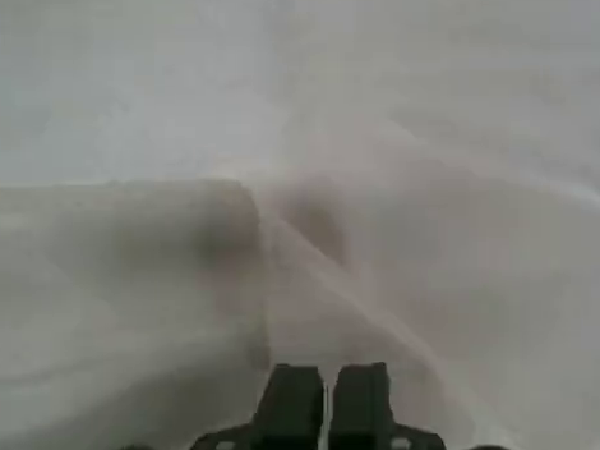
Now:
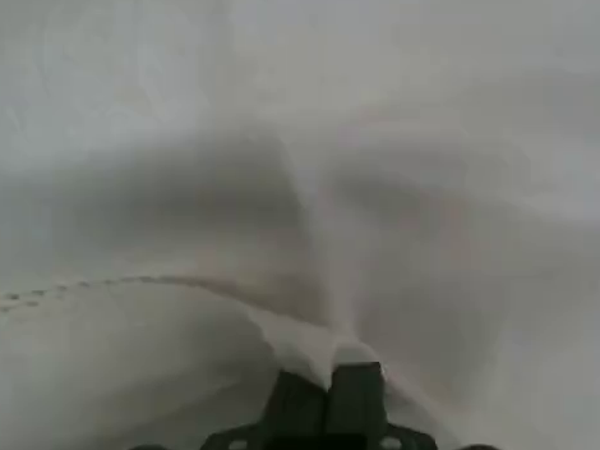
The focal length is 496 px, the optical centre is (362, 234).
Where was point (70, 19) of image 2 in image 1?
out of view
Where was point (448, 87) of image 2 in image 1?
[448, 63]
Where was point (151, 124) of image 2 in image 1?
[222, 62]
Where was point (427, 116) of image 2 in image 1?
[430, 83]
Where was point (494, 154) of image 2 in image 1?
[480, 119]
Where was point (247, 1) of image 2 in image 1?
out of view
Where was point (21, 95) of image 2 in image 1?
[130, 28]
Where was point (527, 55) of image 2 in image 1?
[510, 46]
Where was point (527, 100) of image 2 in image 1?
[508, 80]
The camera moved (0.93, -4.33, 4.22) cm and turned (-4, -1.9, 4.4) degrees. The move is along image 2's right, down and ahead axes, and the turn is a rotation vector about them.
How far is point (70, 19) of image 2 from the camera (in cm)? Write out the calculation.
Match in image 1: out of view, so can't triangulate
Depth ≈ 13.7 cm
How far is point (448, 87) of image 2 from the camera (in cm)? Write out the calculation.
Match in image 1: (448, 63)
Lens distortion: small
Without the rotation = (448, 63) rotated by (4, 1.9, -4.4) degrees = (452, 15)
Shift in y = 15 - 87 = -72 px
Pixels from centre = 15 - 234 = -219 px
Depth = (focal length · move down - pixels from centre · move ahead) / shift = (496 · (-4.33) - (-219) · 4.22) / (-72) = (-2147.68 - (-924.18)) / (-72) = -1223.5 / (-72) = 17.0 cm
